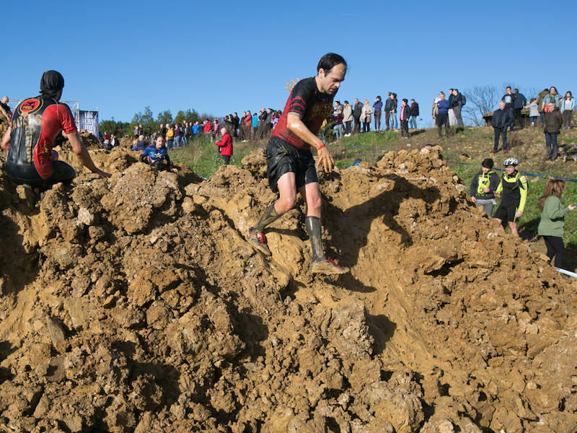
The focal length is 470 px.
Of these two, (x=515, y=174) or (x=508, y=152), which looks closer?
(x=515, y=174)

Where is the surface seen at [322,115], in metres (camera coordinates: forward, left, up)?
(4.48, -0.33, 0.96)

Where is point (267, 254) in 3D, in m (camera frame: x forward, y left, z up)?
(4.32, 0.19, -0.35)

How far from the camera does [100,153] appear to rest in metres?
6.31

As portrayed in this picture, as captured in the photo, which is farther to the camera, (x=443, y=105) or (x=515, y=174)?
(x=443, y=105)

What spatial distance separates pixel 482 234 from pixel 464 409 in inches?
102

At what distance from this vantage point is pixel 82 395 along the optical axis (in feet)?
9.17

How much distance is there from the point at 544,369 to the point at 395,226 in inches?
82.7

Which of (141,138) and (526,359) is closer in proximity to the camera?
(526,359)

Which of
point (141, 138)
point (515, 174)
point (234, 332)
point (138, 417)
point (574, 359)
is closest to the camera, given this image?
point (138, 417)

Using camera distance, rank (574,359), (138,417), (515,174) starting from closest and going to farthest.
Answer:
(138,417) → (574,359) → (515,174)

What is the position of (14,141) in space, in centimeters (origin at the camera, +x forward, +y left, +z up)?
(400, 228, 63)

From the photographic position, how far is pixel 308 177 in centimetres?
441

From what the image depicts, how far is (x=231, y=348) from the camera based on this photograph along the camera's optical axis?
10.8ft

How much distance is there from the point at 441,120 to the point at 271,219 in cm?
1604

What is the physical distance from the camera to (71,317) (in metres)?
3.34

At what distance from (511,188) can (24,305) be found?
8.02m

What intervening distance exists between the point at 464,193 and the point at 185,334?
14.6ft

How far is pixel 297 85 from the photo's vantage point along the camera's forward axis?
14.0 ft

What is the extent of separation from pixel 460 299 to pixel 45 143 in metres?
4.18

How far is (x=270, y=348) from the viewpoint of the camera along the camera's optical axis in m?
3.51

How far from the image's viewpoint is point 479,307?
15.5ft

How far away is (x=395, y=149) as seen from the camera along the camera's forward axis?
18297 millimetres
